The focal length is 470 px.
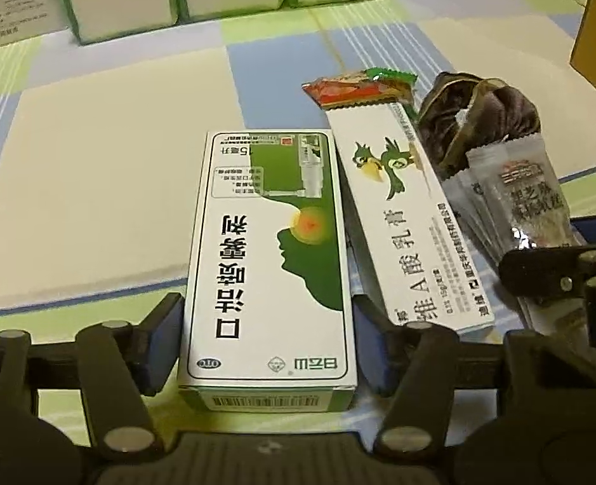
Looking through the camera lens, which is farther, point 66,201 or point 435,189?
point 66,201

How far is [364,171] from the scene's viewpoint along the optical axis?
19.5 cm

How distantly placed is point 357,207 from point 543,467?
13.8 centimetres

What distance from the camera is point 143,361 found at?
104 mm

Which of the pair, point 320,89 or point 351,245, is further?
point 320,89

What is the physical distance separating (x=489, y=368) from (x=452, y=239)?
0.294 feet

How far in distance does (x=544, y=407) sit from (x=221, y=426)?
0.115 m

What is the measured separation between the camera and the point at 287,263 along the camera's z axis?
0.522ft

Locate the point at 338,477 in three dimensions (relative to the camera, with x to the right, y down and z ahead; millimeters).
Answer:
(6, 31, 58)

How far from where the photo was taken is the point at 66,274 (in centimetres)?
19.3

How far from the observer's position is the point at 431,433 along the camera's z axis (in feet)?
0.218

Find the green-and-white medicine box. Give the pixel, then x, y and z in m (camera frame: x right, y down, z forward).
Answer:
[268,262], at (-0.010, 0.007, 0.159)

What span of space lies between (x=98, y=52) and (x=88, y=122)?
8.2 centimetres

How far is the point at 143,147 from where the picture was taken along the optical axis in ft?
0.790

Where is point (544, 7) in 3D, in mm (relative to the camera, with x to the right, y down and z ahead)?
(239, -214, 366)

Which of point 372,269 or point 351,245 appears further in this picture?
point 351,245

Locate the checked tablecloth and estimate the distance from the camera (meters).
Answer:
(27, 180), 0.225 meters

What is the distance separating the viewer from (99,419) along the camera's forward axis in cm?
6.7

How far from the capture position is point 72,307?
18.3 centimetres
